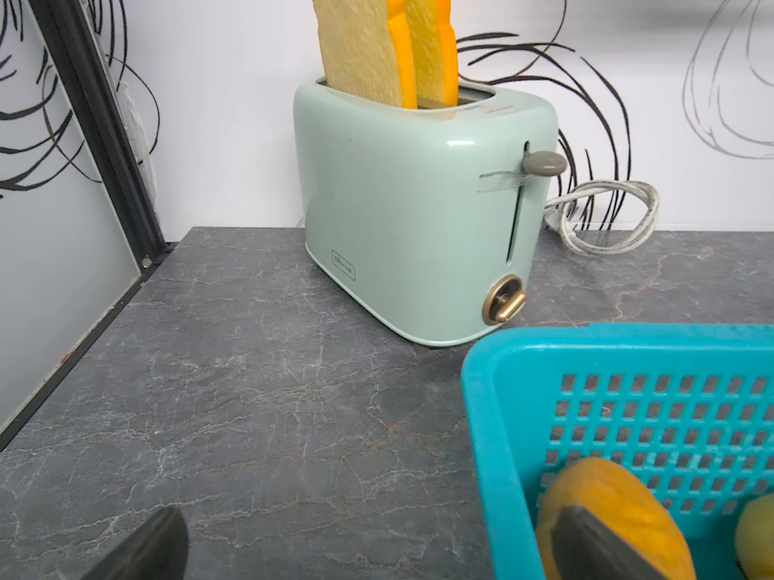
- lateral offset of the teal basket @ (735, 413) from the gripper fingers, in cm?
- About 17.0 cm right.
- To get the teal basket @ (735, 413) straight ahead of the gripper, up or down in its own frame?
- Go down.
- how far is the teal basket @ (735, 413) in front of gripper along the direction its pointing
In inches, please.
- The teal basket @ (735, 413): 3.3 in.
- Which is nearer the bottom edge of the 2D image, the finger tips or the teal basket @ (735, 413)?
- The finger tips are nearer the bottom of the 2D image than the teal basket @ (735, 413).
